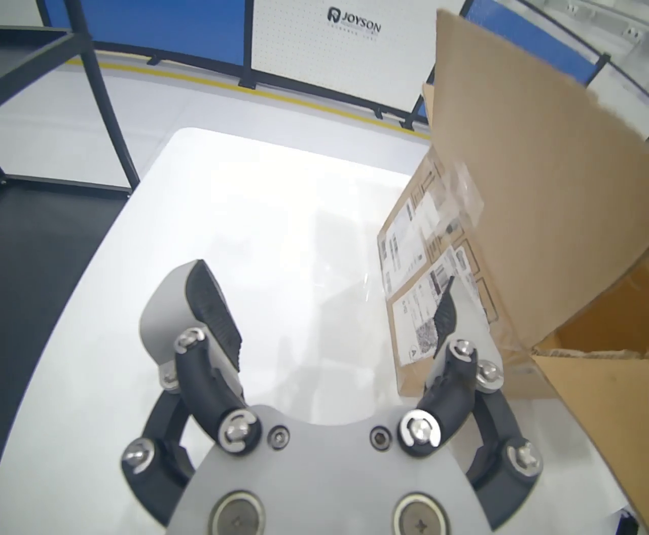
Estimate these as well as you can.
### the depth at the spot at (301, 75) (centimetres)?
192.9 centimetres

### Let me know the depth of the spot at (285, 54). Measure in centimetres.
180.8 centimetres

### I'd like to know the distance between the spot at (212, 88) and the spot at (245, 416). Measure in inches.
94.5 inches

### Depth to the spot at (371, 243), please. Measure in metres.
0.386 metres

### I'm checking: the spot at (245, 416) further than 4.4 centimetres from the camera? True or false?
True

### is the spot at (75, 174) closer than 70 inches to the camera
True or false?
True

